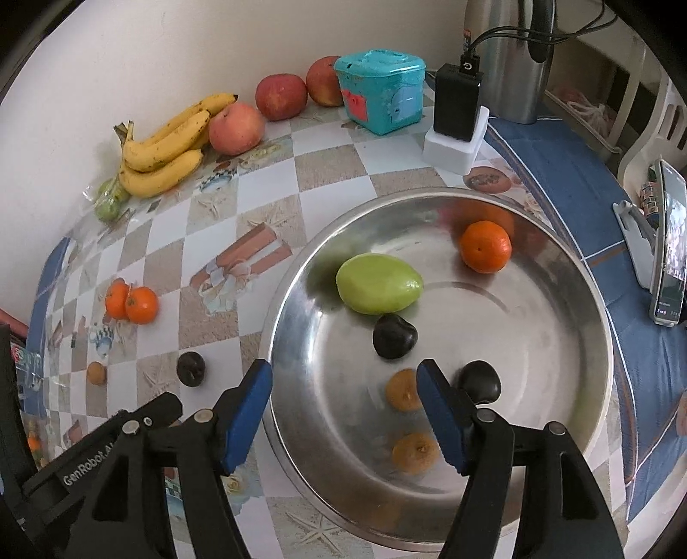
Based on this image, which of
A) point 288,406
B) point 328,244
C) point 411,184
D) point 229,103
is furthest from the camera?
point 229,103

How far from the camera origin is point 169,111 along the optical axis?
29.1 cm

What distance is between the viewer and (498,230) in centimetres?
15.0

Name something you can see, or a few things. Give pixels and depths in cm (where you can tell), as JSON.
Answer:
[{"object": "steel bowl", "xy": [537, 345], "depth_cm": 14.7}, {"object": "charger block", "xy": [454, 102], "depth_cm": 16.0}, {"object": "green mango", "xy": [377, 284], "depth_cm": 15.2}, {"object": "stand", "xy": [642, 256]}, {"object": "steel flask", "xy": [510, 72]}, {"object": "teal box", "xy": [380, 93], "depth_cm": 20.1}]

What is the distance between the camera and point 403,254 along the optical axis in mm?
189

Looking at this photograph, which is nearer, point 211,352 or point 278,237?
point 211,352

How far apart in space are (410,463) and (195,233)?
0.276 m

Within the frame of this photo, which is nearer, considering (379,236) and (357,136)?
(379,236)

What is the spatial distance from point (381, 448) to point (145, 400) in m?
0.213

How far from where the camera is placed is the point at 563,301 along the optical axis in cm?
14.2

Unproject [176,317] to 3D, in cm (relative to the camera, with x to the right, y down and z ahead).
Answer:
(-15.3, 2.0, 20.9)

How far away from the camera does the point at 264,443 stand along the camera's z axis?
0.516 feet

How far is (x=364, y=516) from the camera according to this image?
10.8 cm

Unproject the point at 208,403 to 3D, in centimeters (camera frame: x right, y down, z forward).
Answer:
(-10.3, 8.4, 17.4)

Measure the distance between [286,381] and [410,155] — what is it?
0.235m

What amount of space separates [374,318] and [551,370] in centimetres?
13.7

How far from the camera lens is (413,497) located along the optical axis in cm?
12.5

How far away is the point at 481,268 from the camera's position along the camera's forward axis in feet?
0.528
